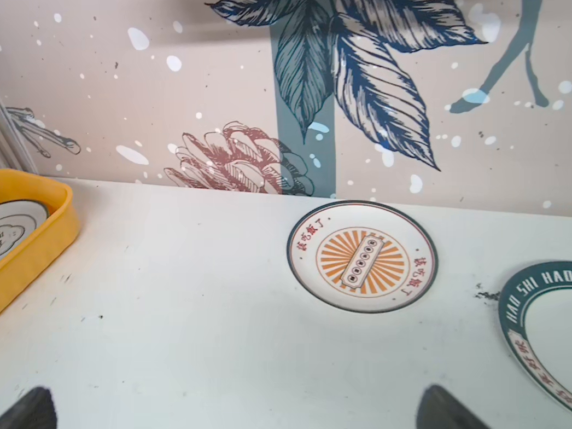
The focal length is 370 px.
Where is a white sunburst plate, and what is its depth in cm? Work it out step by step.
Pixel: (361, 251)
Opposite edges: (287, 248), (437, 265)
Size in the image = sqrt((437 - 287)**2 + (265 - 248)**2) = 151 px
Physical size ~ 17.9 cm
Depth = focal length * physical size / size in the image = 370 * 17.9 / 151 = 43.9 cm
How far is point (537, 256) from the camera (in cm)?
43.8
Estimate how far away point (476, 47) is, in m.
0.42
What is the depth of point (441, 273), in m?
0.44
